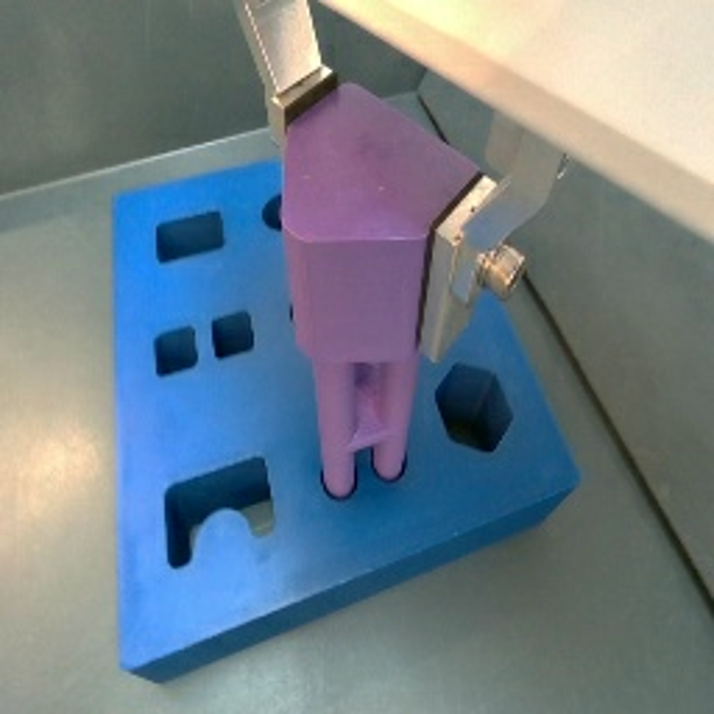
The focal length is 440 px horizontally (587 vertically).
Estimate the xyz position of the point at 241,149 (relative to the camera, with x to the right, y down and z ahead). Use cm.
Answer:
(-10.0, -14.5, 40.4)

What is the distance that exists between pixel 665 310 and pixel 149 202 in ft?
1.121

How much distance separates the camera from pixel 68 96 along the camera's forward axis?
0.349 meters

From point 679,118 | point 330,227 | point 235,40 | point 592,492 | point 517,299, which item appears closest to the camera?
point 679,118

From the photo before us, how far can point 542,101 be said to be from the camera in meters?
0.067

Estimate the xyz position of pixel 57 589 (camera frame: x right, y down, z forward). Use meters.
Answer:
(-0.161, 0.096, 0.237)

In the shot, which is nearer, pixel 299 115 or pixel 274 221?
pixel 299 115

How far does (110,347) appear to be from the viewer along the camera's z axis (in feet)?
1.000

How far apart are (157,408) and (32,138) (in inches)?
10.11

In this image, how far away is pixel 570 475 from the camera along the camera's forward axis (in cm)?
22.6

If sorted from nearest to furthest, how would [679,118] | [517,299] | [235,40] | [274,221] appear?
[679,118], [274,221], [517,299], [235,40]

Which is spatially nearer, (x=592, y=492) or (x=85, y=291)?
(x=592, y=492)

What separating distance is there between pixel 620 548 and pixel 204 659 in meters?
0.242

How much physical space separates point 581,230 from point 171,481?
30.0cm

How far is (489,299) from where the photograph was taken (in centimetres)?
27.4

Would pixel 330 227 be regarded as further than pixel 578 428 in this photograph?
No

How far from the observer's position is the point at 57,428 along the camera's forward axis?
27.7 centimetres

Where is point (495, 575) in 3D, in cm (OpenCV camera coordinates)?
(8.5, 9.5, 25.1)

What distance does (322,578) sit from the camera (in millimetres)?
198

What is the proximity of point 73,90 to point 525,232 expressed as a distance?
37.5cm

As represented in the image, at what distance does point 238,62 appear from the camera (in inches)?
14.96

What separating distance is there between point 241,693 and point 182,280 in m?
0.177

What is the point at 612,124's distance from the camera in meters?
0.061
